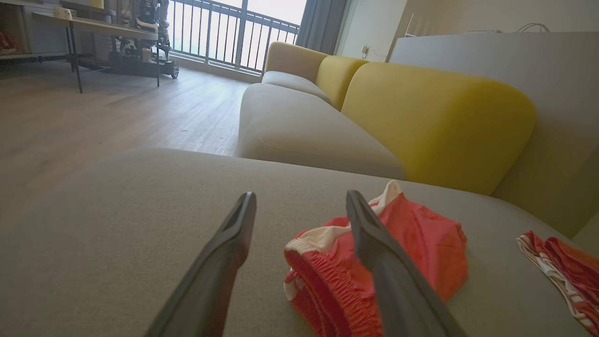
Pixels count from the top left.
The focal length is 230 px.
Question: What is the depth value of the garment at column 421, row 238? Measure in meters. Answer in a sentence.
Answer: Looking through the camera, the garment at column 421, row 238 is about 0.309 m away.

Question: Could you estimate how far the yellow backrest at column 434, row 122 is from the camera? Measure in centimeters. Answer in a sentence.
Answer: From the viewpoint of this photo, the yellow backrest at column 434, row 122 is 76.2 cm away.

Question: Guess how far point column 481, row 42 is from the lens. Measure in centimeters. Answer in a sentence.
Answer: From the viewpoint of this photo, point column 481, row 42 is 98.9 cm away.

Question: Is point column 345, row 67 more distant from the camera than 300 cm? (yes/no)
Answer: no

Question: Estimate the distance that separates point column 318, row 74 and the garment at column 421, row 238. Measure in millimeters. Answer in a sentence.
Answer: The direct distance between point column 318, row 74 and the garment at column 421, row 238 works out to 2350 mm.

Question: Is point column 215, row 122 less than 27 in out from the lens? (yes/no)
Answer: no

